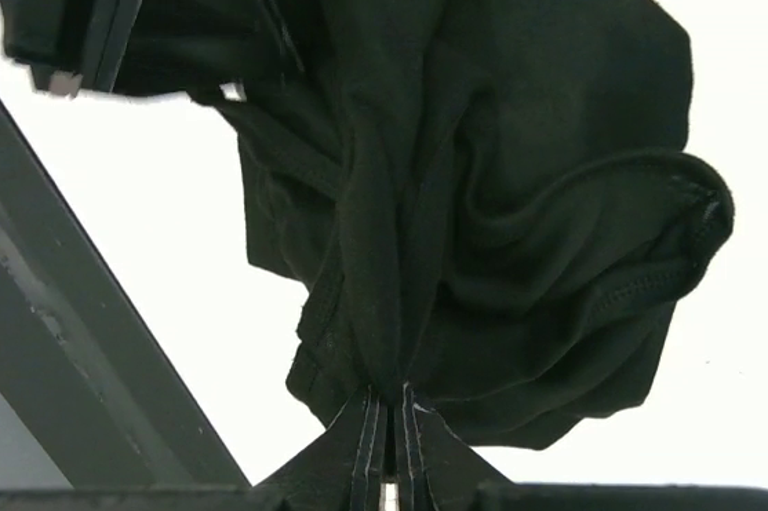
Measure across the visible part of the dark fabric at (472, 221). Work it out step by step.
True size ≈ 22.6 cm
Opposite edges: (247, 221), (731, 221)
Apparent size = 731 - 247 = 484 px
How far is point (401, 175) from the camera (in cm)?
17.4
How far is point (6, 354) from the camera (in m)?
0.362
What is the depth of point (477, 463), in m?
0.090
